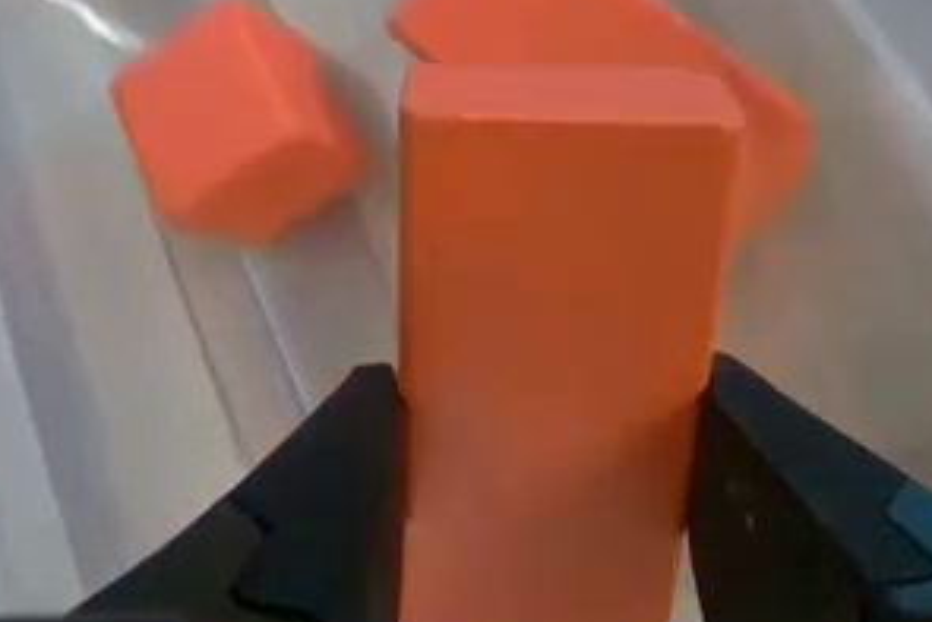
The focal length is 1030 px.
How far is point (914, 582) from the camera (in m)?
0.062
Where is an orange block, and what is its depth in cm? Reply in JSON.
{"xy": [567, 162], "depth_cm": 8.9}
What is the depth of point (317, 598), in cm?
6.3
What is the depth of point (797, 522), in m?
0.072
